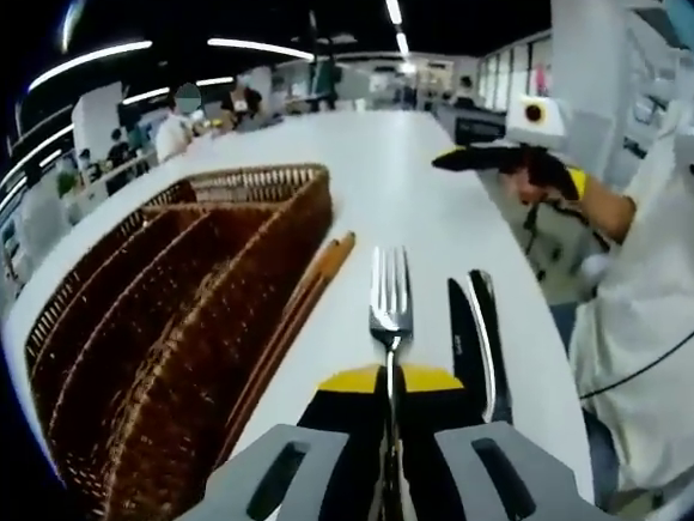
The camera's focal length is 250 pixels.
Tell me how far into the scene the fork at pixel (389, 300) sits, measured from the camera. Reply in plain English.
The camera is 15.7 centimetres from the fork at pixel (389, 300).

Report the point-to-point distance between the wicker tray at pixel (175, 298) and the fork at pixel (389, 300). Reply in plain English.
It's about 16.4 centimetres.

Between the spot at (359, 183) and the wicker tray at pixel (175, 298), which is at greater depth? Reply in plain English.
The farther one is the spot at (359, 183).

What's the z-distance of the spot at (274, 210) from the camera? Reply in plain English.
Roughly 19.0 centimetres.

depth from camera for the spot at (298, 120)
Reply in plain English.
The depth is 115.2 centimetres.

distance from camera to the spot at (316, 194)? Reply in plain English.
Maybe 22.4 centimetres.

